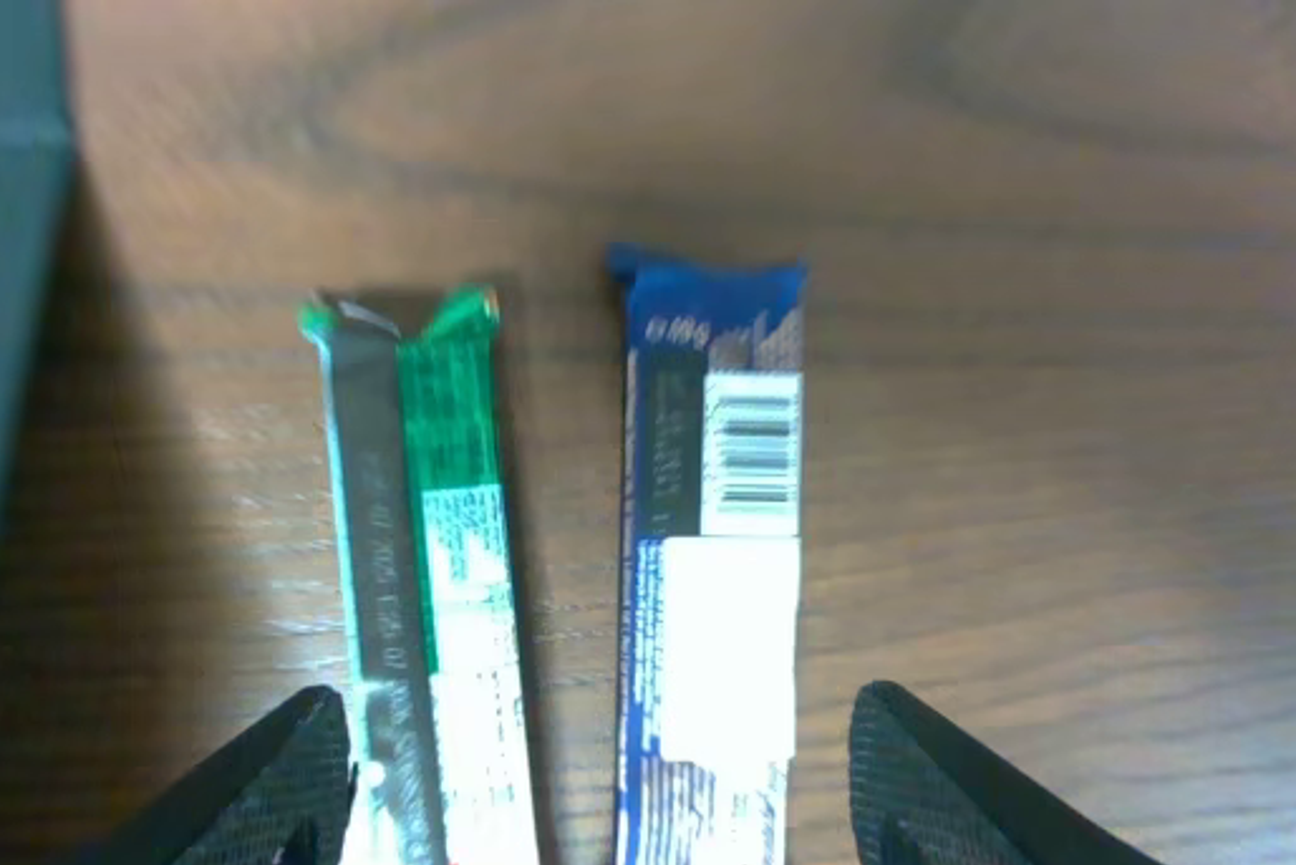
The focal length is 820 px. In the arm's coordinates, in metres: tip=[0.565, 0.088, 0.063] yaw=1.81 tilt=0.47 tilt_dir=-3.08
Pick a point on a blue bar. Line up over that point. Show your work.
Blue bar: at (719, 581)
Going straight down, the gripper lands at: (557, 637)
Error right in the image ~ 0.030 m
Error up in the image ~ 0.013 m
Image right, in the arm's axes = (cos(yaw), sin(yaw)) = (cos(1.81), sin(1.81)) = (-0.237, 0.972)
Image up, in the arm's axes = (-sin(yaw), cos(yaw)) = (-0.972, -0.237)
Move = error right * image right + error up * image up = 0.030 * (-0.237, 0.972) + 0.013 * (-0.972, -0.237) = (-0.020, 0.026) m
Target = tip + move = (0.565, 0.088) + (-0.020, 0.026) = (0.545, 0.114) m
Distance to move = sqrt((-0.020)**2 + 0.026**2) = 0.033 m
Lined up already (within 0.02 m)? 0.033 >= 0.02, so no
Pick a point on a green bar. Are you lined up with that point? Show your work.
Green bar: at (419, 659)
Going straight down, the gripper lands at: (557, 637)
Error right in the image ~ -0.026 m
Error up in the image ~ -0.003 m
Image right, in the arm's axes = (cos(yaw), sin(yaw)) = (cos(1.81), sin(1.81)) = (-0.237, 0.972)
Image up, in the arm's axes = (-sin(yaw), cos(yaw)) = (-0.972, -0.237)
Move = error right * image right + error up * image up = -0.026 * (-0.237, 0.972) + (-0.003) * (-0.972, -0.237) = (0.009, -0.025) m
Target = tip + move = (0.565, 0.088) + (0.009, -0.025) = (0.574, 0.063) m
Distance to move = sqrt(0.009**2 + (-0.025)**2) = 0.027 m
Lined up (within 0.02 m)? 0.027 >= 0.02, so no
